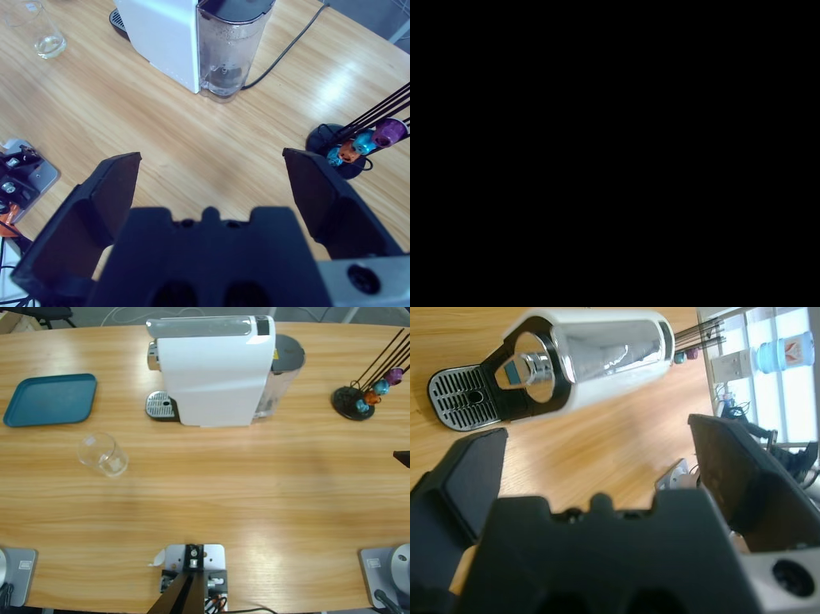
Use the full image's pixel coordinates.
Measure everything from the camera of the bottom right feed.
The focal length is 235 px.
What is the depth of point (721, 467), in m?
0.09
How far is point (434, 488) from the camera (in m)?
0.07
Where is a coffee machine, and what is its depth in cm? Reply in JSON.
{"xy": [587, 359], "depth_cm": 22.0}
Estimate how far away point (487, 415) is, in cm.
34.0
